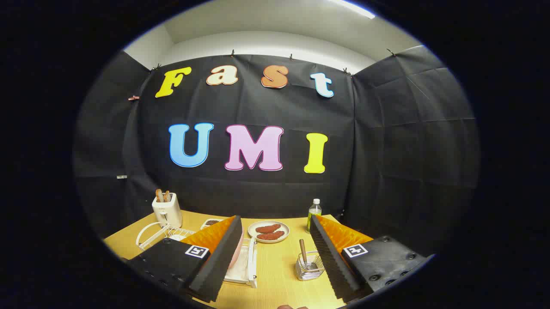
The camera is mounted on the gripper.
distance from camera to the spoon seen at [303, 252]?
approx. 311 millimeters
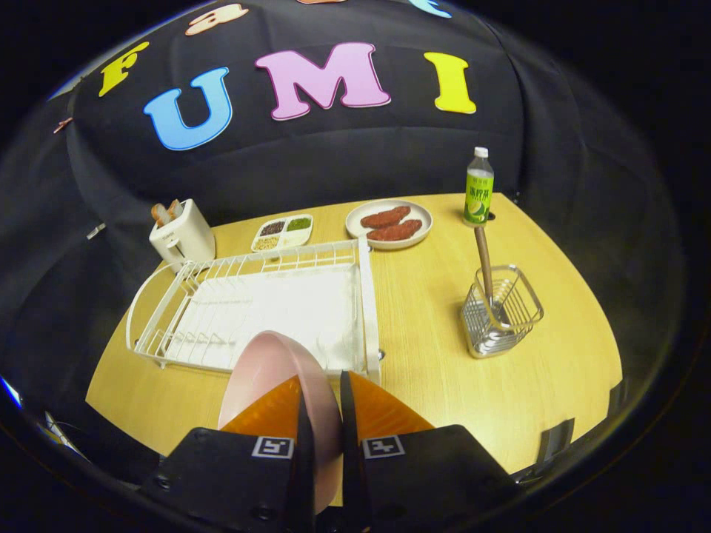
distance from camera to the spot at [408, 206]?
approx. 571 millimeters
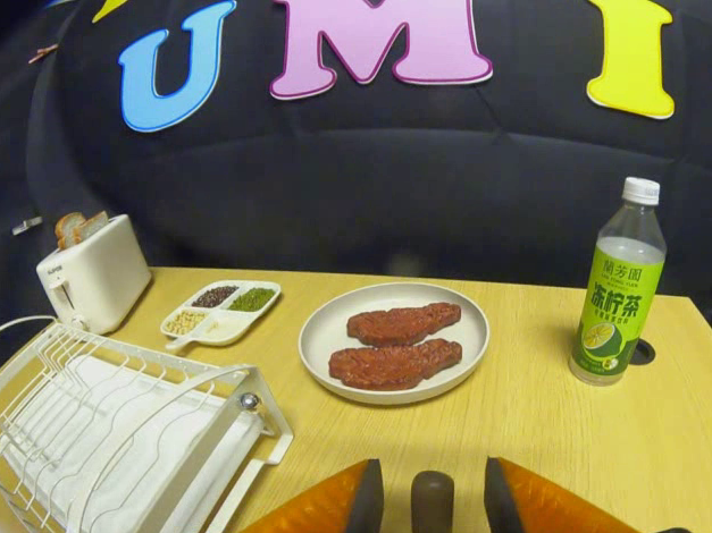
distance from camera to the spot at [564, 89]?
approx. 419 millimeters
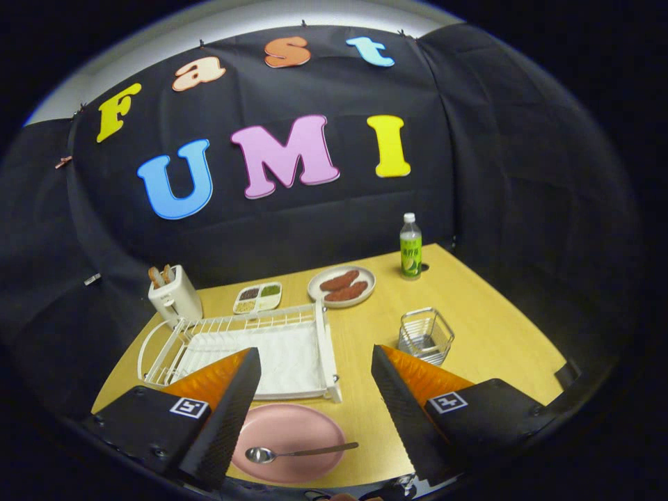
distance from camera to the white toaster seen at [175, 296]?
approx. 505 millimeters
